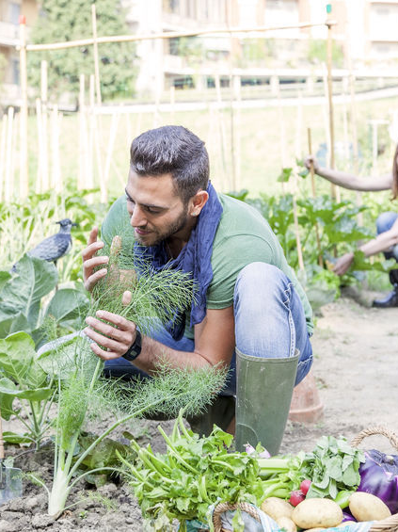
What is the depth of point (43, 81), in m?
5.86
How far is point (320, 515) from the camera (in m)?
1.60
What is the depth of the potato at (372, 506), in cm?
163.7
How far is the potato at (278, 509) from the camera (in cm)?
169.5
